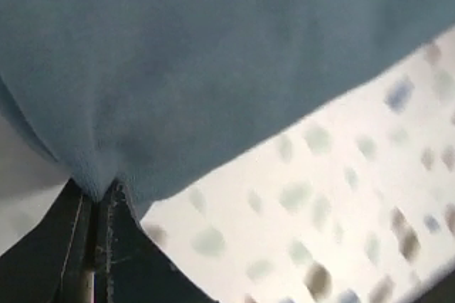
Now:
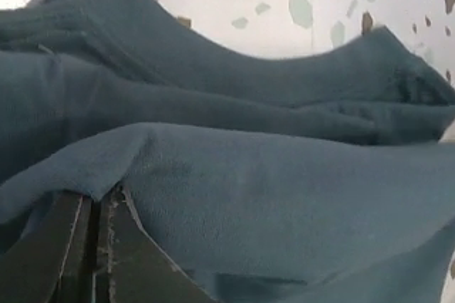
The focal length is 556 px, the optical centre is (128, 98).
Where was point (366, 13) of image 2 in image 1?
out of view
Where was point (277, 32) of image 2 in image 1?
out of view
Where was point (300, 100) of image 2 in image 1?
out of view
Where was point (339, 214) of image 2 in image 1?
out of view
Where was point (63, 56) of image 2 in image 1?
out of view
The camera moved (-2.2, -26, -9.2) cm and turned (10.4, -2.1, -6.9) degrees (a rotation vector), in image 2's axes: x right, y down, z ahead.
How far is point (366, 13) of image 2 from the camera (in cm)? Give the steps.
Same point in image 1: out of view, so can't triangulate
Estimated depth ≈ 28.3 cm
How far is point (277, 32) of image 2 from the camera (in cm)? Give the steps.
Same point in image 1: out of view, so can't triangulate
Estimated depth ≈ 25.7 cm
